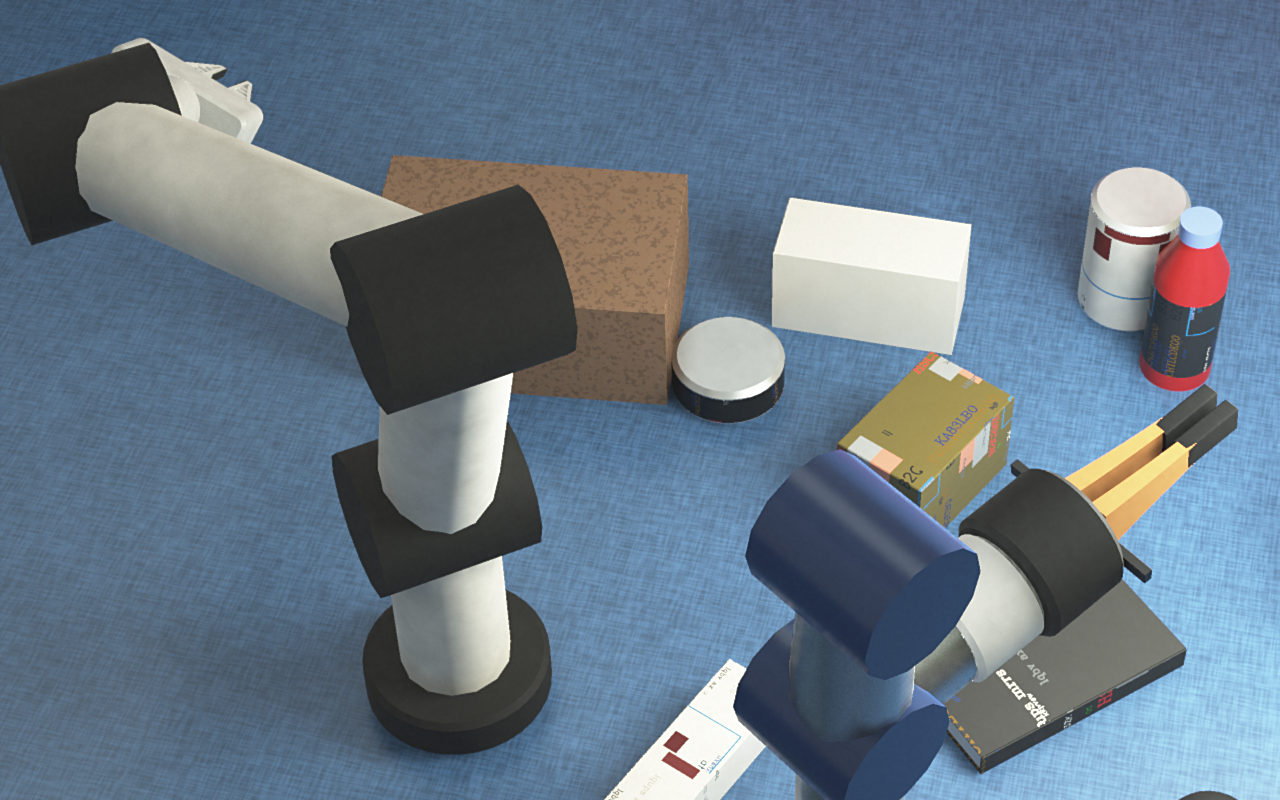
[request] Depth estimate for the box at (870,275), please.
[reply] 198 cm
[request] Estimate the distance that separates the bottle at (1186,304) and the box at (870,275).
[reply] 23 cm
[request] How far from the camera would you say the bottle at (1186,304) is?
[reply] 192 cm
